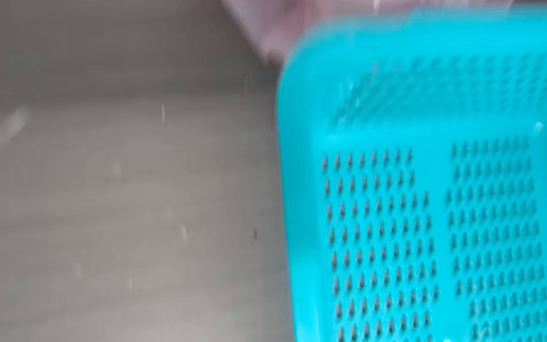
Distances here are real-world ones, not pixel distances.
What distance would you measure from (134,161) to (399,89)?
0.161m

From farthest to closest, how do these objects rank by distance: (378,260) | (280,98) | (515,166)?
(515,166), (378,260), (280,98)

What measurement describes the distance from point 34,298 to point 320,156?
7.27 inches

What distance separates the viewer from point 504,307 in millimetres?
293

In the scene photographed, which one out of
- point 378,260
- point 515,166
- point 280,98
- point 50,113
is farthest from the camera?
point 515,166

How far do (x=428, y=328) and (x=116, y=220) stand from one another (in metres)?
0.217

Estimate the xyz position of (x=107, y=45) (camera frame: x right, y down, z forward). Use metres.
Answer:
(-0.101, -0.073, 0.246)

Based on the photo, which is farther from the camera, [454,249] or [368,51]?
[454,249]

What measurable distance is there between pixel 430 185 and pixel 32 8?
0.278m

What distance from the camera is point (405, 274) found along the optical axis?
276 millimetres

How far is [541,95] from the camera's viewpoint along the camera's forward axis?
0.853 ft

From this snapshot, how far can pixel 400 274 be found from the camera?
277 millimetres

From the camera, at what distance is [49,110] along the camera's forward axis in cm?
23.9

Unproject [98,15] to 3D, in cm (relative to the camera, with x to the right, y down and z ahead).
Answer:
(-10.6, -8.9, 24.6)

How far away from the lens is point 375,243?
273mm

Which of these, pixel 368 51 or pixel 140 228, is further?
pixel 140 228

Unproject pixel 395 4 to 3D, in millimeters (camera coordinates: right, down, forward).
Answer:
(61, -78, 194)

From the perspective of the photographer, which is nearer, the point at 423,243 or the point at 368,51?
the point at 368,51

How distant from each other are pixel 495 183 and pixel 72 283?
0.957 feet

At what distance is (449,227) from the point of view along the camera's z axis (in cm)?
28.5

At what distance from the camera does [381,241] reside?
27.4cm

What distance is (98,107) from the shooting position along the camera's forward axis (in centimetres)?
24.4

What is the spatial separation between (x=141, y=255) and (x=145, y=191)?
0.117 ft
